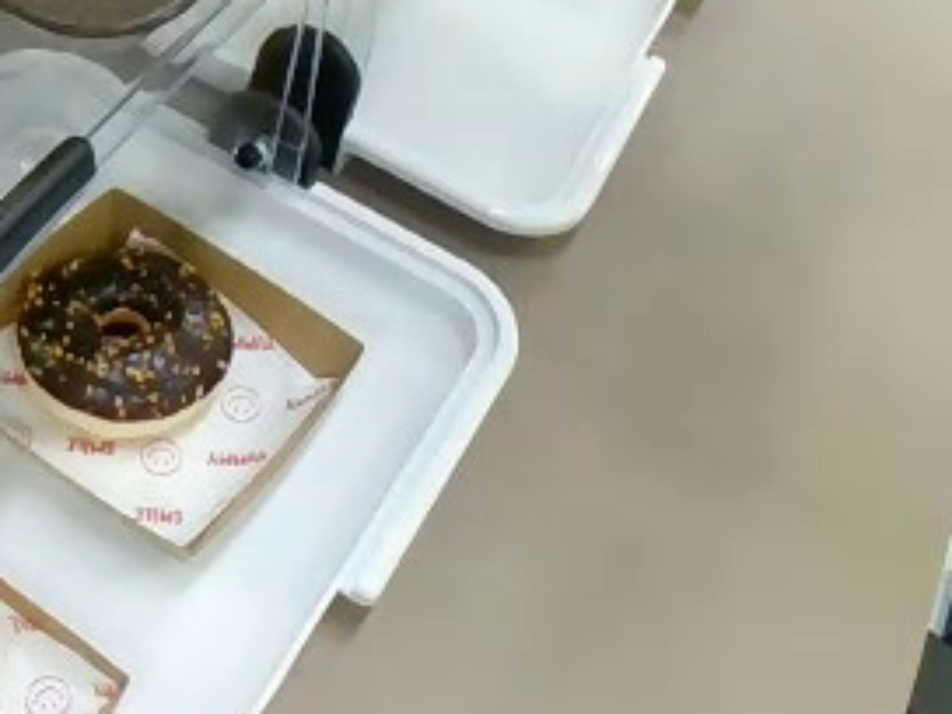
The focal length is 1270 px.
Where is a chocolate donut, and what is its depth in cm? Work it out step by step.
Location: (120, 330)
Endpoints: (27, 366), (228, 319)
Span in pixels = √((228 − 27)² + (366 − 319)²) = 206 px
Real span ≈ 8.9 cm
Depth = focal length × real span / span in pixels = 1270 × 8.9 / 206 = 54.9 cm
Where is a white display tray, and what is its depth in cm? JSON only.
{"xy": [509, 68], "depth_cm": 69.9}
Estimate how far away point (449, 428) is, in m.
0.55
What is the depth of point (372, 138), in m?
0.62
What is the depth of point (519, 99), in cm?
68.8
